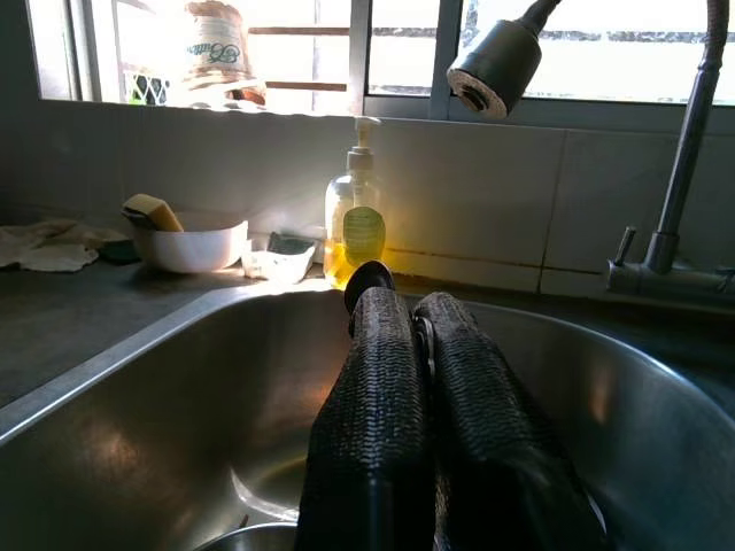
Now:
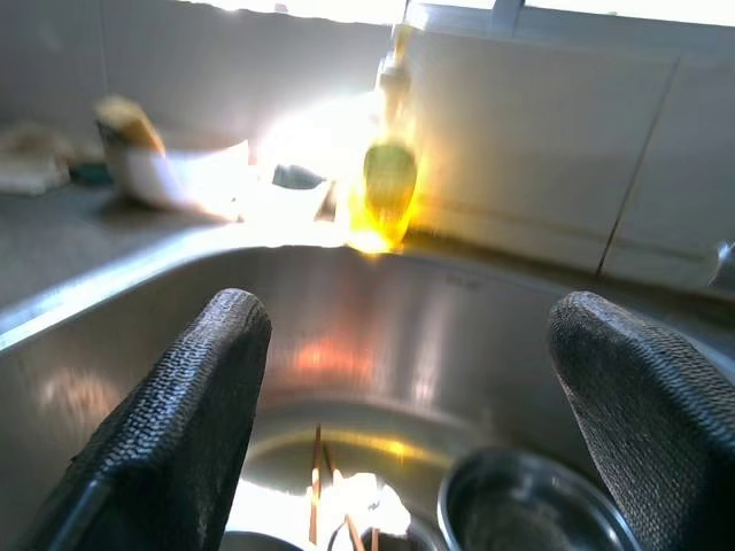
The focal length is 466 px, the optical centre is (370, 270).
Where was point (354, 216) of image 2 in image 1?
[338, 267]
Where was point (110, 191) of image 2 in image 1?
[138, 264]
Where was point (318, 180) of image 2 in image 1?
[306, 245]
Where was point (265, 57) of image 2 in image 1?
[257, 150]
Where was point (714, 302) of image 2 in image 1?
[627, 307]
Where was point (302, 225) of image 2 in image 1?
[297, 279]
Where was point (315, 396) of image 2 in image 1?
hidden
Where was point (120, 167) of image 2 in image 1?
[146, 245]
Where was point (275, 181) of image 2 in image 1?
[270, 249]
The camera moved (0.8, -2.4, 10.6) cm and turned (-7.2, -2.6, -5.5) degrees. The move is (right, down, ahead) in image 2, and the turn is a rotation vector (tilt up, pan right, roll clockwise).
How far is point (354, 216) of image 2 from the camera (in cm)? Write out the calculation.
Match in image 1: (338, 267)
Lens distortion: small
Without the rotation = (338, 267) rotated by (7.2, 2.6, 5.5) degrees = (362, 206)
Parallax in y = 206 - 216 = -10 px
Pixels from centre = 206 - 270 = -64 px
Depth = (focal length × move down - pixels from centre × move ahead) / parallax = (466 × (-2.4) - (-64) × 10.6) / (-10) = (-1118.4 - (-678.4)) / (-10) = -440 / (-10) = 44.0 cm
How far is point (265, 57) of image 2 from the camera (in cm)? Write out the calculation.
Match in image 1: (257, 150)
Lens distortion: small
Without the rotation = (257, 150) rotated by (7.2, 2.6, 5.5) degrees = (290, 77)
Parallax in x = 290 - 265 = 25 px
Pixels from centre = 290 - 370 = -80 px
Depth = (focal length × move right - pixels from centre × move ahead) / parallax = (466 × 0.8 - (-80) × 10.6) / 25 = (372.8 - (-848)) / 25 = 1220.8 / 25 = 48.8 cm
